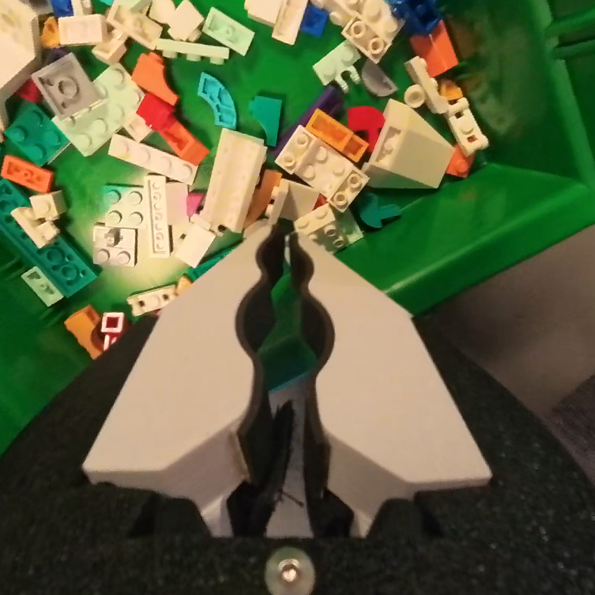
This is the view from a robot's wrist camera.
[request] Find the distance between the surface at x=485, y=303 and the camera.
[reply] 19.8 centimeters
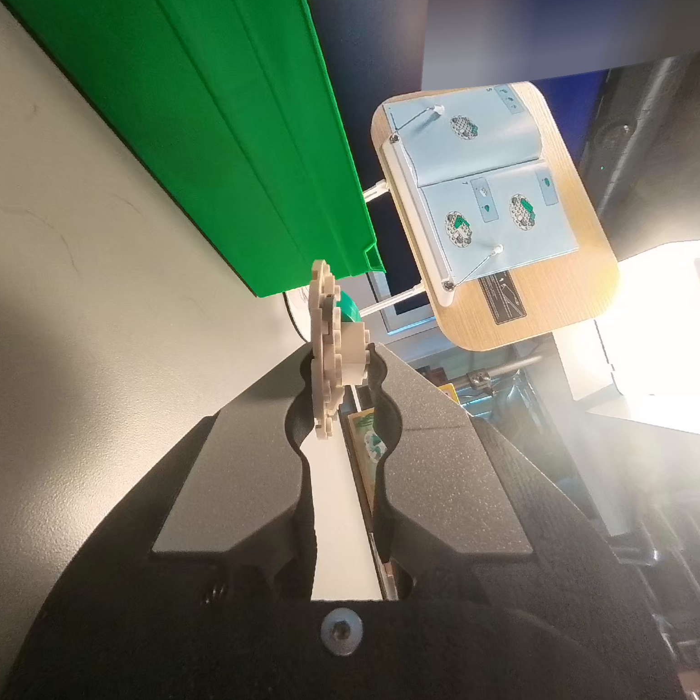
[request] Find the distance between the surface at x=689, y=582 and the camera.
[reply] 343.0 centimeters
